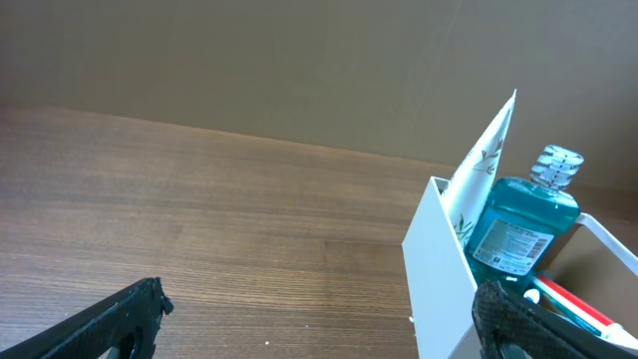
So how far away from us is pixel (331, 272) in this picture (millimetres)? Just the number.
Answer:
347
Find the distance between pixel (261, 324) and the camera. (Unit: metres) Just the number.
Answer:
0.28
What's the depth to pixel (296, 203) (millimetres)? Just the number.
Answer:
445
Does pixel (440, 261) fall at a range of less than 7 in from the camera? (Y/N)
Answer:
N
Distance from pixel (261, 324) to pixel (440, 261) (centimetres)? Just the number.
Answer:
16
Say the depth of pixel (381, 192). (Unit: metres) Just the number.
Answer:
0.52
